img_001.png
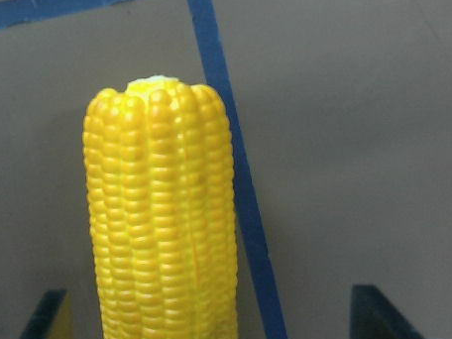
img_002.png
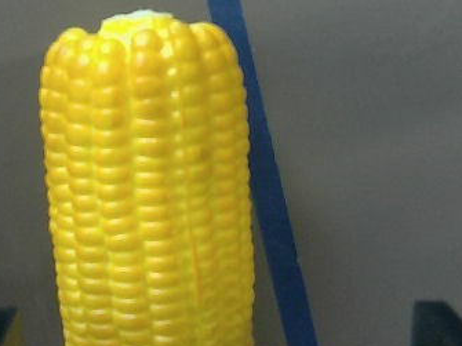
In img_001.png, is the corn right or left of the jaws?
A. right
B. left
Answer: B
